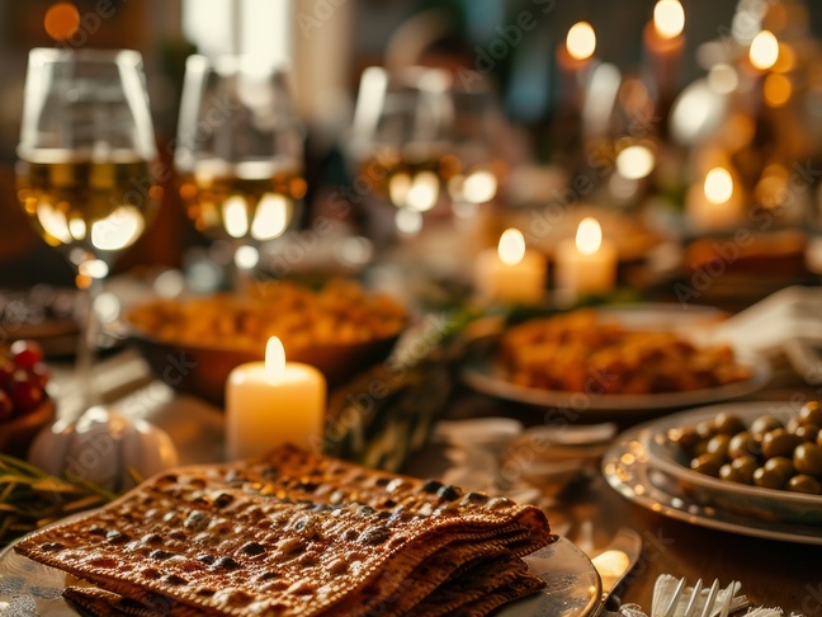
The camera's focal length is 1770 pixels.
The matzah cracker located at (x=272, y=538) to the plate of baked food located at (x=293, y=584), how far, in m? 0.060 m
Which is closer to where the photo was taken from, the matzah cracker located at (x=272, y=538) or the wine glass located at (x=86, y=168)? the matzah cracker
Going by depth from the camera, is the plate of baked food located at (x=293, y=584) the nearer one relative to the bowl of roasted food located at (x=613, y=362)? yes
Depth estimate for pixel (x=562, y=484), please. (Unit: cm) 103.1 cm
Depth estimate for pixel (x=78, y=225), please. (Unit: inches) 45.3 in
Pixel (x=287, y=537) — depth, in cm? 81.1 cm
